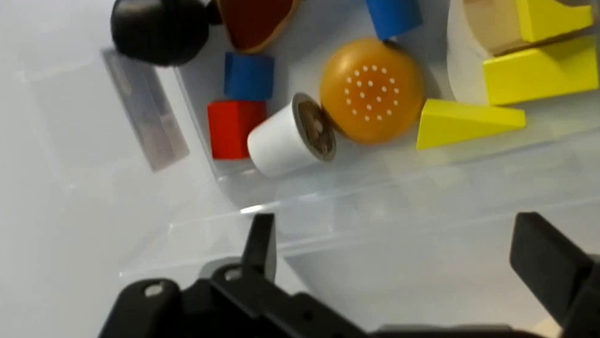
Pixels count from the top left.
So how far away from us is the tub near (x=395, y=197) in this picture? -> 32.4 cm
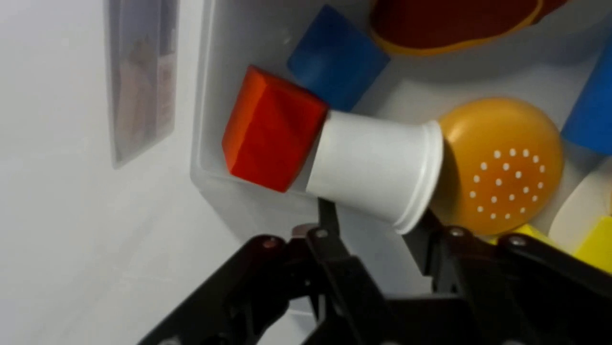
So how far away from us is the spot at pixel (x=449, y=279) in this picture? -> 10.8 cm
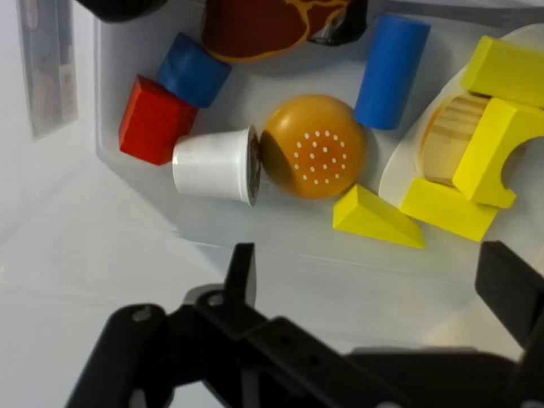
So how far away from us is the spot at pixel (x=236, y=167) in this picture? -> 23.9 cm
